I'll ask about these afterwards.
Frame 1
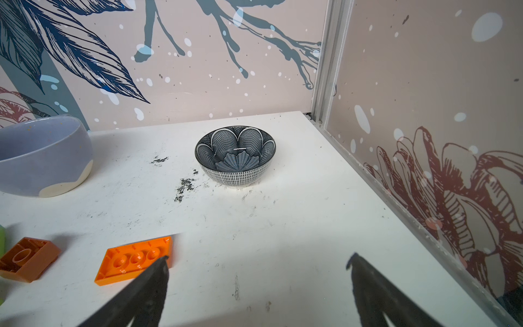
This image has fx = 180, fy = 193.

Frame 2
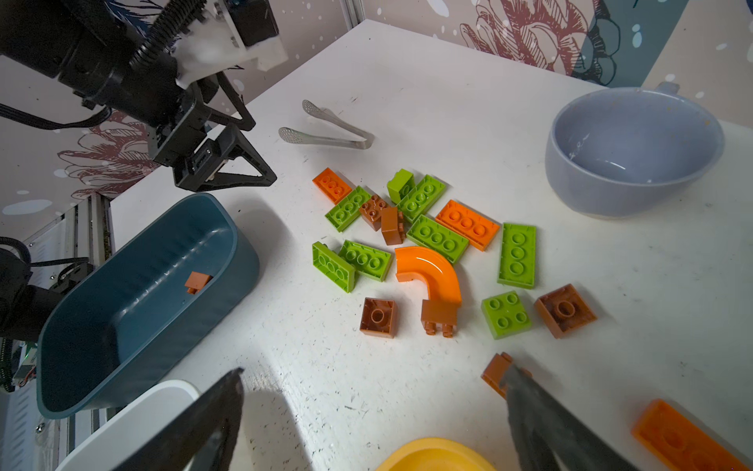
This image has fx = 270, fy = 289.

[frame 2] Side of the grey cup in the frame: right.
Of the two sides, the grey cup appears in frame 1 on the left.
